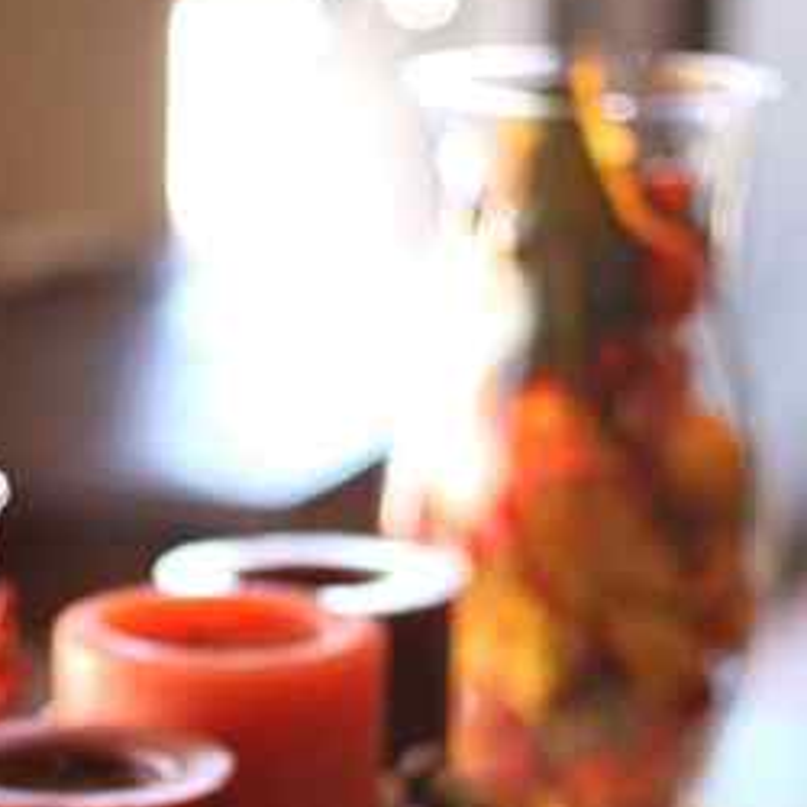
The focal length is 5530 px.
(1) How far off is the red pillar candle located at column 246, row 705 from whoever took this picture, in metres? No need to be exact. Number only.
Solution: 1.30
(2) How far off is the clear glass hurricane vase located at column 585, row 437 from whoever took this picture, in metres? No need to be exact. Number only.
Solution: 1.52
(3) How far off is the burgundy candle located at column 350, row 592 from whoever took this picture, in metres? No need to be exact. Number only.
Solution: 1.44
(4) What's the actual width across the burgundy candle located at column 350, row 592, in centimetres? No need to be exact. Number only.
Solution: 7
